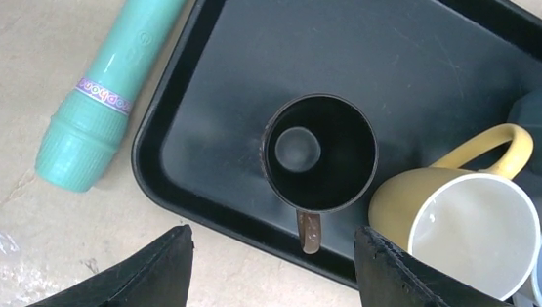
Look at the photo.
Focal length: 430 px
[request] Depth estimate for the black tray located at (401,31), please. (in centimetres) Reply in plain English.
[reply] It's 33.0 centimetres away.
[request] distance camera the upright brown mug located at (317,153)
(in centimetres) Reply in plain English.
[reply] I'd estimate 32.1 centimetres.
[request] How far is the spot at (456,100) away from the upright brown mug located at (317,153) (centimetres)? Reply in plain English.
[reply] Best guess: 12.0 centimetres.
[request] From the camera's point of view, is the spot at (21,83) more than 20 centimetres away?
[reply] Yes
[request] Depth ordering question: the spot at (154,118) in front of the spot at (456,100) relative to the camera?
[reply] Yes
[request] How far off is the yellow mug located at (464,227) from whoever took this picture (centimetres)? Reply in plain English.
[reply] Somewhere near 29.7 centimetres.
